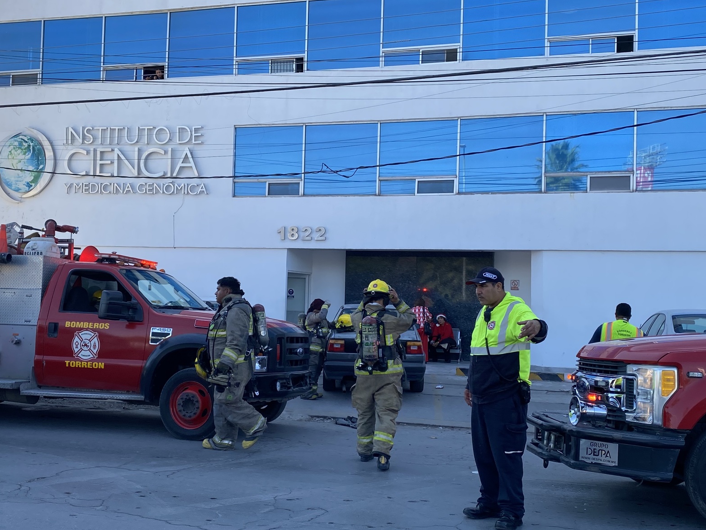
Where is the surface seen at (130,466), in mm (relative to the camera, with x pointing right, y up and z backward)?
(-2165, -1962, -7443)

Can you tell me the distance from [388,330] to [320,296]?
1262 centimetres

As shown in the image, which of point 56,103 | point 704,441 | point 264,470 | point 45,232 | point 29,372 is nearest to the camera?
point 704,441

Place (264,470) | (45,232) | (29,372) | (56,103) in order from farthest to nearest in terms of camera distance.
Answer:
(56,103)
(45,232)
(29,372)
(264,470)

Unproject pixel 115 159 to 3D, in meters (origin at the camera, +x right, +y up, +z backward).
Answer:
(-6.26, 2.76, -20.33)

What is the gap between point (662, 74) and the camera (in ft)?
54.9

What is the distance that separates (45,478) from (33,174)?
15958mm

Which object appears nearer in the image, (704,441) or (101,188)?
(704,441)

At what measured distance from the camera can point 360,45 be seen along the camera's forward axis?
1870cm

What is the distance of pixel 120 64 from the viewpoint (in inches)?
806

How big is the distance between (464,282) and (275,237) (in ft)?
16.0

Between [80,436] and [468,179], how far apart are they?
11.3 meters

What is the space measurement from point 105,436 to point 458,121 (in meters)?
11.6

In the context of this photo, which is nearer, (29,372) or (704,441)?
(704,441)

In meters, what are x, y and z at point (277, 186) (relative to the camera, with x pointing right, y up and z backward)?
(-1.88, 1.95, -19.16)

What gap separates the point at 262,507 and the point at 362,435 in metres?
2.05

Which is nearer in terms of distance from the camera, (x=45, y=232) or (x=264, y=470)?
(x=264, y=470)

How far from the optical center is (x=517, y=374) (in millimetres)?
5636

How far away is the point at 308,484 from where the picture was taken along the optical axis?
22.6ft

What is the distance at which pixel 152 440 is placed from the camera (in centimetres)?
899

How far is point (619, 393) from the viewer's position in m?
5.80

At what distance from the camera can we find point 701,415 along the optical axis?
5.49 m

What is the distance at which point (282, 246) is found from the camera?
1892 cm
